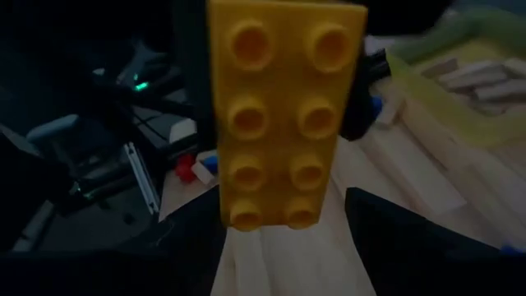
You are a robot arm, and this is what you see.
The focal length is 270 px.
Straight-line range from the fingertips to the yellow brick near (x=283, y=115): 5 cm.
